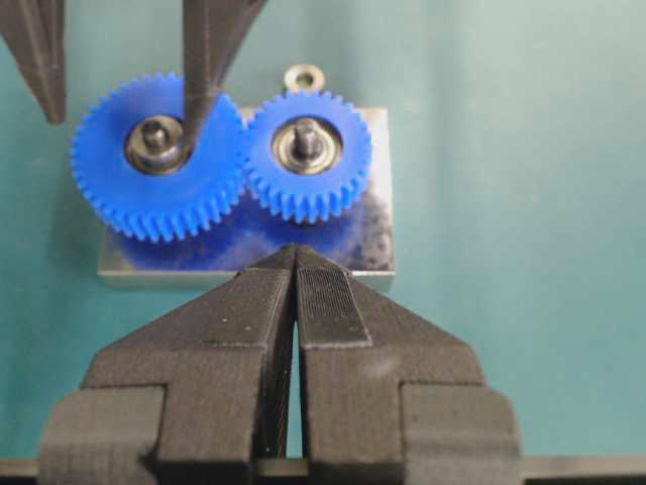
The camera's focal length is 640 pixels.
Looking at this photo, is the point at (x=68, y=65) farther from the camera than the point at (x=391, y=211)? yes
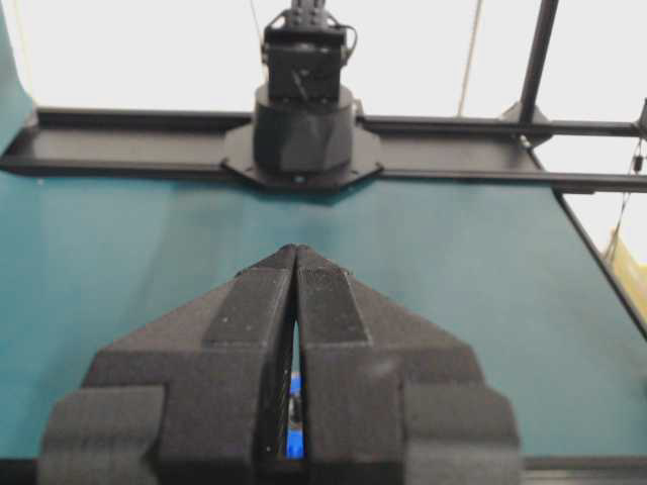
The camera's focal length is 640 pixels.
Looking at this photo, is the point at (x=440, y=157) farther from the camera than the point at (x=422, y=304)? yes
